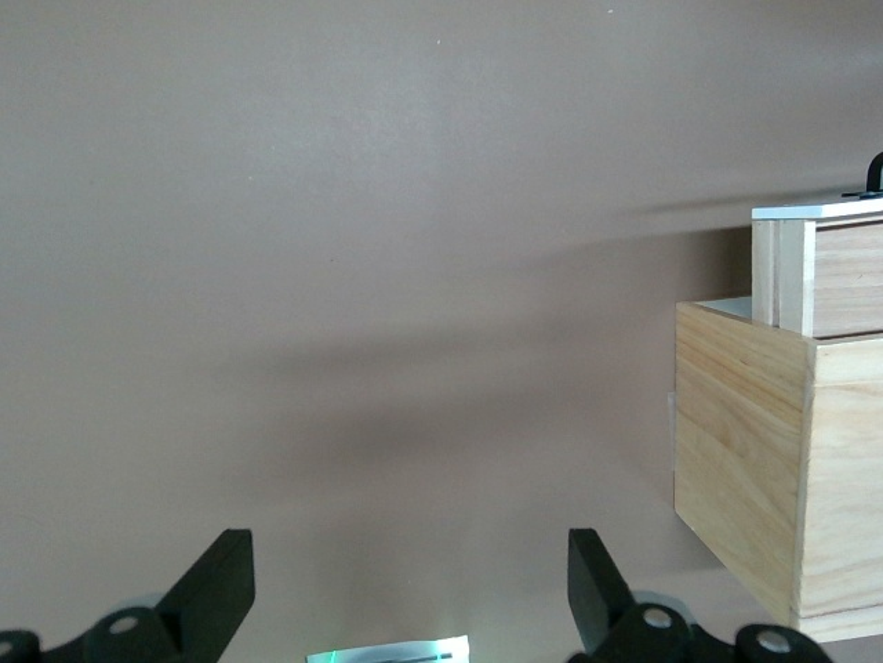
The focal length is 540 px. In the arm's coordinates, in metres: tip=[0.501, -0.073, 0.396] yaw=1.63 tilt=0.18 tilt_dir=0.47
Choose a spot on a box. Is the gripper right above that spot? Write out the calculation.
Box: pixel (780, 406)
Where the gripper would land: (407, 300)
Offset right in the picture ~ 0.301 m
Offset up in the picture ~ -0.068 m
Picture right, in the arm's axes = (cos(yaw), sin(yaw)) = (cos(1.63), sin(1.63)) = (-0.059, 0.998)
Picture up, in the arm's axes = (-sin(yaw), cos(yaw)) = (-0.998, -0.059)
Move = offset right * picture right + offset up * picture up = 0.301 * (-0.059, 0.998) + (-0.068) * (-0.998, -0.059) = (0.050, 0.304) m
New position = tip + move = (0.501, -0.073) + (0.050, 0.304) = (0.551, 0.231) m
Length of the move = sqrt(0.050**2 + 0.304**2) = 0.308 m
Lined up (within 0.02 m)? 0.308 >= 0.02, so no
